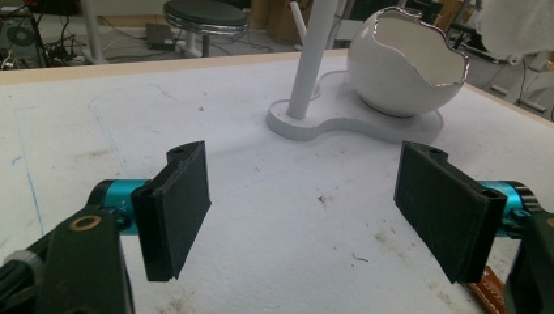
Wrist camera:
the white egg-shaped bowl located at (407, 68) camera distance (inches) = 11.2
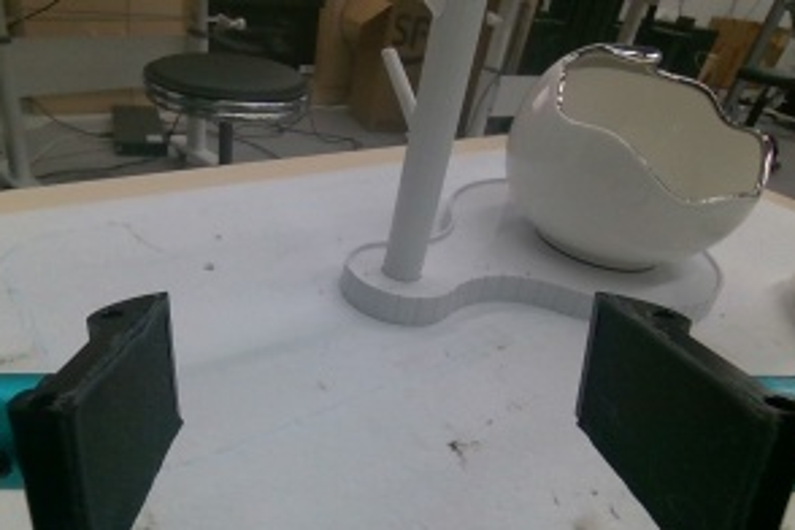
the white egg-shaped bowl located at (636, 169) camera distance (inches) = 11.0
